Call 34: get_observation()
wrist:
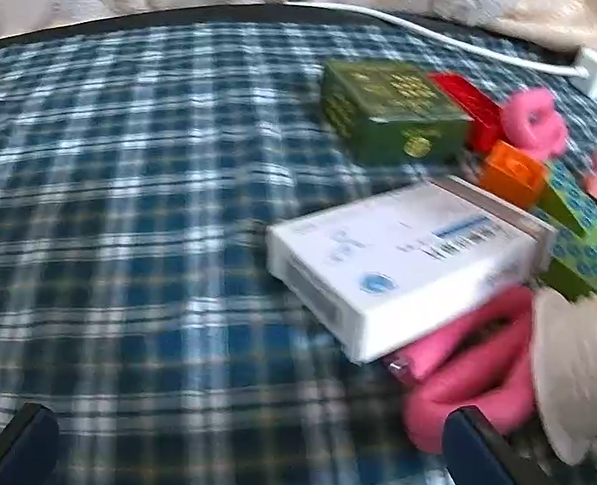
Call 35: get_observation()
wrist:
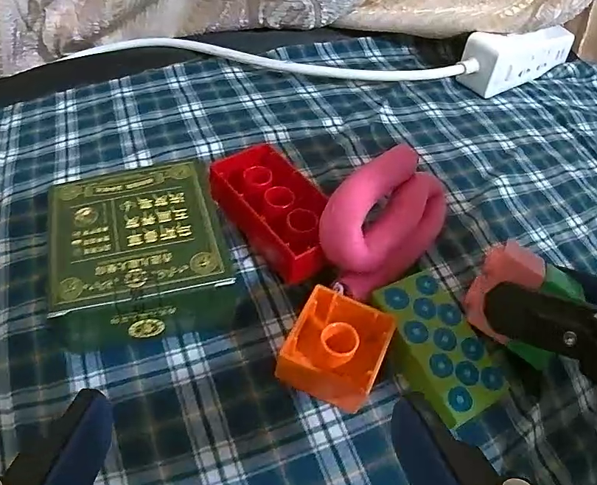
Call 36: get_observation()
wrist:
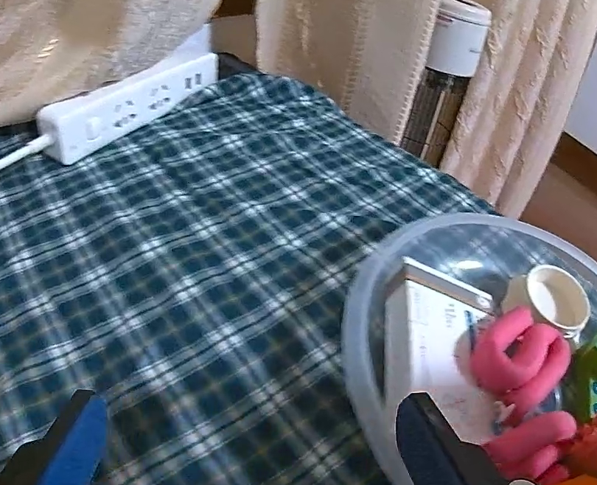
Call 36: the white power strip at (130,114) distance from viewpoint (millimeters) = 356
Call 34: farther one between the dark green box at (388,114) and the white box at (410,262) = dark green box
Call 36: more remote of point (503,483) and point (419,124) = point (419,124)
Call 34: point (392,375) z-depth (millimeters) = 155
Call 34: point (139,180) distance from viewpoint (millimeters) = 215
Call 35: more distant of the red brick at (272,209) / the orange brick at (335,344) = red brick
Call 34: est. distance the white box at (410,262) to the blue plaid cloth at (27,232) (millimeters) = 167
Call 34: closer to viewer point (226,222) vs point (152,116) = point (226,222)
